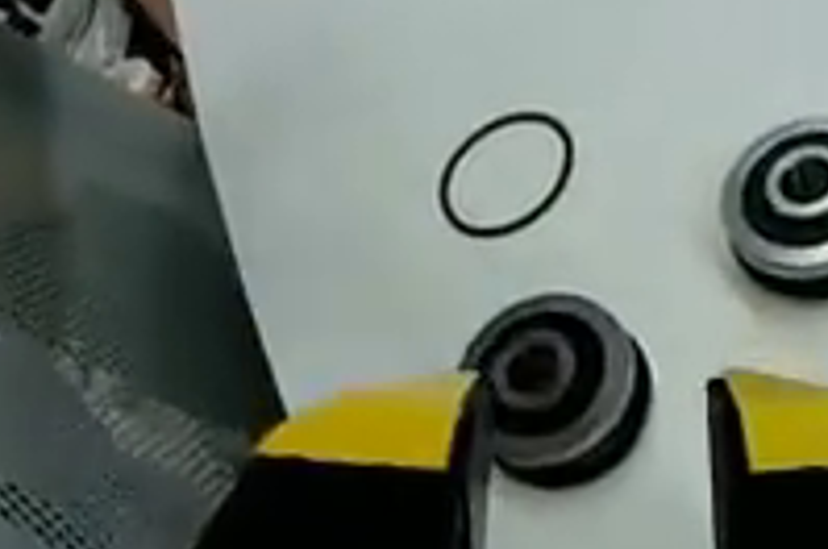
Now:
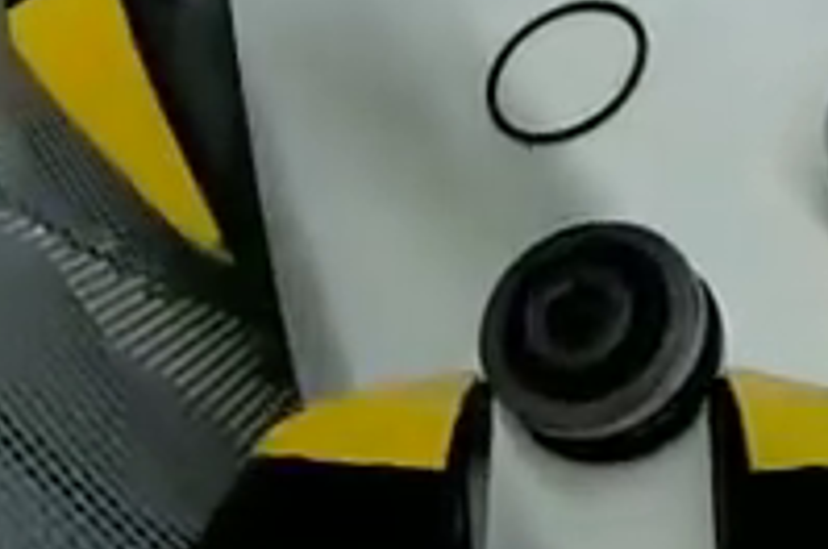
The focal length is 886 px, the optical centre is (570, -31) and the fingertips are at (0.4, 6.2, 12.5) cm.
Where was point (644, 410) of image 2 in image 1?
[590, 441]
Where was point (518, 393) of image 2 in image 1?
[491, 427]
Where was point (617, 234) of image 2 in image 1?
[560, 305]
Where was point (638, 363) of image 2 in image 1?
[582, 405]
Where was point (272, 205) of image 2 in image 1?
[257, 300]
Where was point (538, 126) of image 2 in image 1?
[485, 222]
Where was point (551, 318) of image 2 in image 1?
[511, 373]
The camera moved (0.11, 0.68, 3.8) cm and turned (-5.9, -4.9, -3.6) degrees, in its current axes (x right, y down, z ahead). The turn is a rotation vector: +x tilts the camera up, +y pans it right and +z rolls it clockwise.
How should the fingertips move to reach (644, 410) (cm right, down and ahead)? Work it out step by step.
Match in image 1: (590, 441)
Lens distortion: too large to triangulate
Depth by eye: about 12.9 cm
Right of the camera: about 1.2 cm
Down from the camera: about 7.1 cm
From the fingertips = (right, down, depth) - fingertips = (1.2, 7.1, 12.9) - (0.4, 6.2, 12.5) = (0.8, 0.9, 0.4) cm
Between the fingers? yes
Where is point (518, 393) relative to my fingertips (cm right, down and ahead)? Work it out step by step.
Match in image 1: (491, 427)
Lens distortion: too large to triangulate
Depth by eye: about 13.7 cm
Right of the camera: about -0.9 cm
Down from the camera: about 7.1 cm
From the fingertips = (right, down, depth) - fingertips = (-0.9, 7.1, 13.7) - (0.4, 6.2, 12.5) = (-1.3, 0.9, 1.2) cm
Between the fingers? maybe
